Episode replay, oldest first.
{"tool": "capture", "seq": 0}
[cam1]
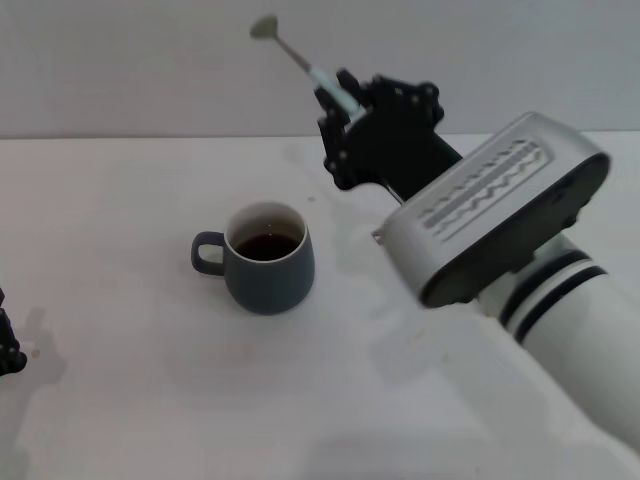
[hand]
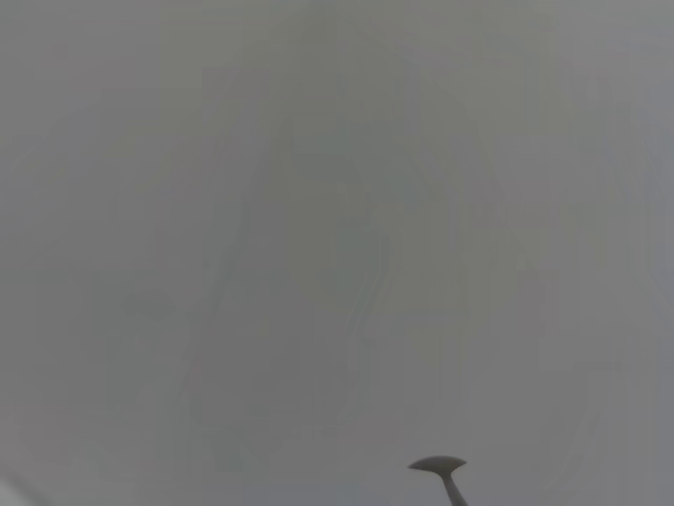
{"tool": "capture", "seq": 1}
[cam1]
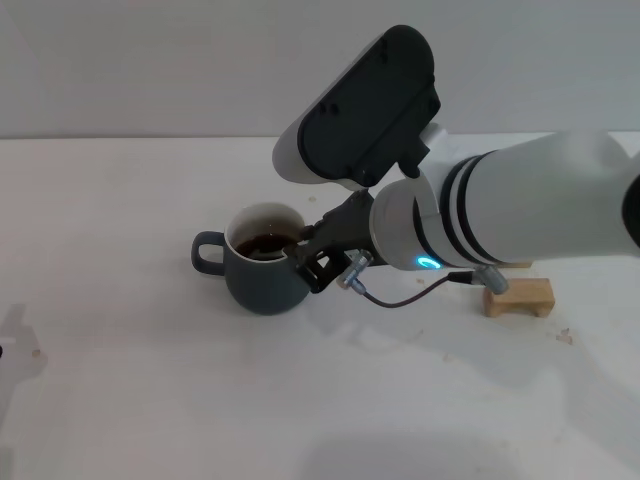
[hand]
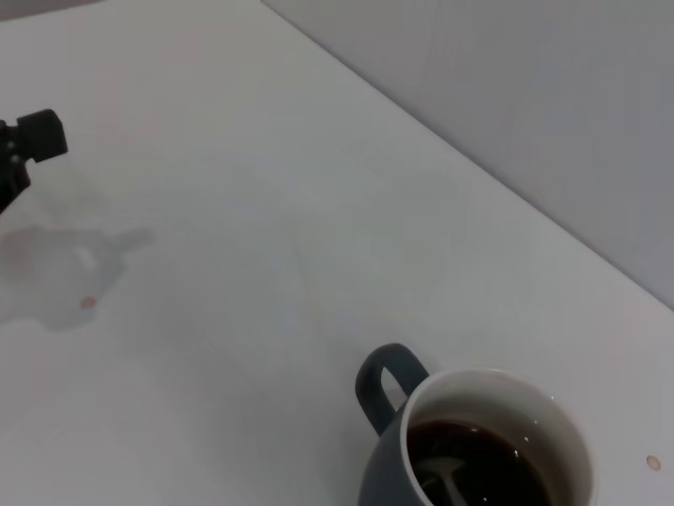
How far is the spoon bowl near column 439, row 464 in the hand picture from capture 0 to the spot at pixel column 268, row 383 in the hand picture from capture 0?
Around 0.151 m

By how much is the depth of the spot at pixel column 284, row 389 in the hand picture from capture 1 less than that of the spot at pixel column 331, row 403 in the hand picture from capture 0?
0.116 m

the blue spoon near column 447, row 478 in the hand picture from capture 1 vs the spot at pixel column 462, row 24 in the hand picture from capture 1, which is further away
The spot at pixel column 462, row 24 in the hand picture from capture 1

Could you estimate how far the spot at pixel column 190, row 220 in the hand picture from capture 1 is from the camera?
Around 0.432 m

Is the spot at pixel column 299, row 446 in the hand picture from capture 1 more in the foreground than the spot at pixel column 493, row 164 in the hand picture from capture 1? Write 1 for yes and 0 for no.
1

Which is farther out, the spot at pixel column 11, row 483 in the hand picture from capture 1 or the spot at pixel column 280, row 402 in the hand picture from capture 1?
The spot at pixel column 280, row 402 in the hand picture from capture 1

